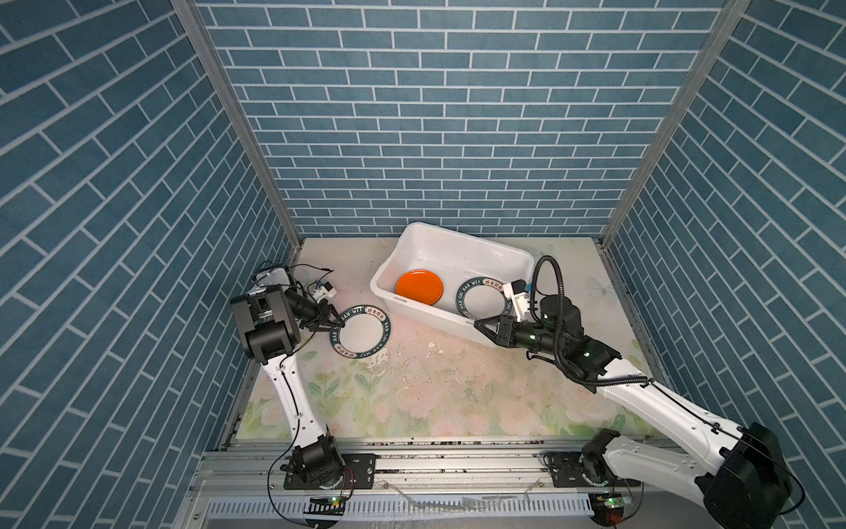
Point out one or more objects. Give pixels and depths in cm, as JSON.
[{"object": "orange plate", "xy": [424, 286], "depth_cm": 106.3}]
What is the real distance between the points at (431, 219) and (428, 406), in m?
0.646
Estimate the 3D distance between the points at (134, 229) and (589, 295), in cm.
118.9
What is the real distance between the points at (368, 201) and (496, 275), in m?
0.521
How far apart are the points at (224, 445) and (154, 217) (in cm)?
58.3
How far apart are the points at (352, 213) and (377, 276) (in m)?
0.358
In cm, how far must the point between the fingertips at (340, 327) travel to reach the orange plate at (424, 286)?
29.0
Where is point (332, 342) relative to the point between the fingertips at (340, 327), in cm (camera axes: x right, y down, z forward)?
-1.5, 3.8, -3.5
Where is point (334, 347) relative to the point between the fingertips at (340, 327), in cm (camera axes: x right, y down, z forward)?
-0.7, 5.1, -4.1
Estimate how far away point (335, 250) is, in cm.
121.8
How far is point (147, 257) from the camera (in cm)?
62.1
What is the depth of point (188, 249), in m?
0.729
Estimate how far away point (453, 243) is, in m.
1.078
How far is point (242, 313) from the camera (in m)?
0.616
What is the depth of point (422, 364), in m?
0.926
